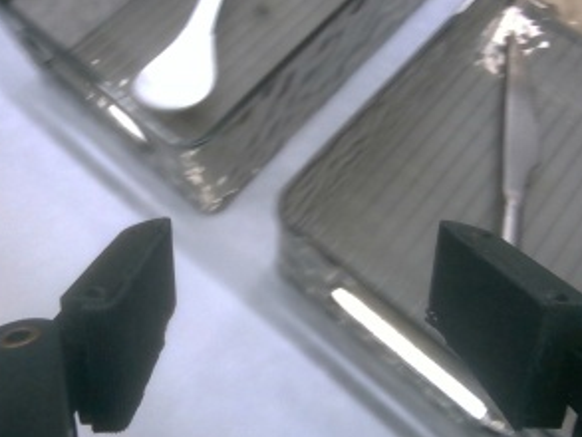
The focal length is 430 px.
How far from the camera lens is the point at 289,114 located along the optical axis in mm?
219

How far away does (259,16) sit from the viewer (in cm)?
28.0

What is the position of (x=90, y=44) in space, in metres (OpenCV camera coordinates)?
(-0.128, -0.111, 0.266)

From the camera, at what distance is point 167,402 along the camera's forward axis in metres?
0.199

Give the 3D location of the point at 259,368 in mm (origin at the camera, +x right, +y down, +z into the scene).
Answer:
(-16, 72, 207)

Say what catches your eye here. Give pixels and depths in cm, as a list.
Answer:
- knife (517,149): 25.1 cm

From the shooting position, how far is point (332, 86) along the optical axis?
9.83 inches

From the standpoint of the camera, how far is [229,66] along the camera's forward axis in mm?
265

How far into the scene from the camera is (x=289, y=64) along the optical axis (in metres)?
0.179

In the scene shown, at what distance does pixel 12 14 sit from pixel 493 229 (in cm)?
25.6

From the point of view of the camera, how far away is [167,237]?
0.092 metres

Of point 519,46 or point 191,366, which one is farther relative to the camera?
point 519,46

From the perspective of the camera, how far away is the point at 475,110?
0.266 meters

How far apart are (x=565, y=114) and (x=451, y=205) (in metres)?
0.099

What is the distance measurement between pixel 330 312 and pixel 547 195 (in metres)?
0.144

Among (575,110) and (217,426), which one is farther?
(575,110)

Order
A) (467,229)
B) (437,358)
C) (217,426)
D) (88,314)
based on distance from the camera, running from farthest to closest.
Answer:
(217,426) → (437,358) → (467,229) → (88,314)
